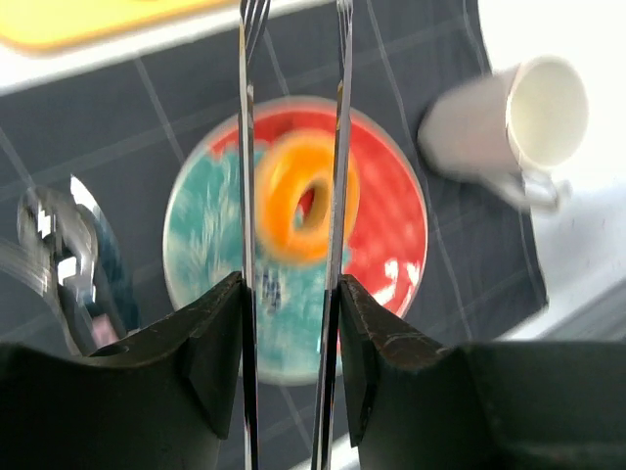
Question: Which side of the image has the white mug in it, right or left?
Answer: Right.

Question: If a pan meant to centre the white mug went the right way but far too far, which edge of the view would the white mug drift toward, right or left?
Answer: Left.

